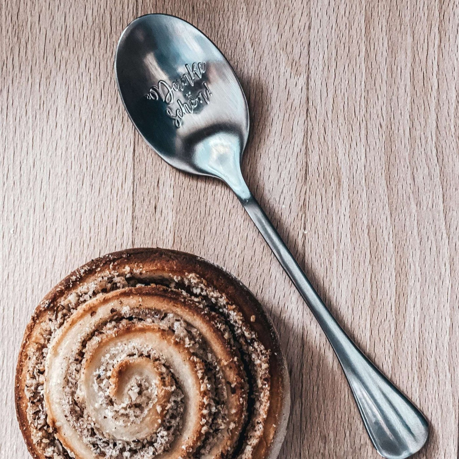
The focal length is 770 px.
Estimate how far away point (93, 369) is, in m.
0.197
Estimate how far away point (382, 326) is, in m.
0.220
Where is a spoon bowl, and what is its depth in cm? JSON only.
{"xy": [183, 95], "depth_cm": 22.4}
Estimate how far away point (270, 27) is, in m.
0.228
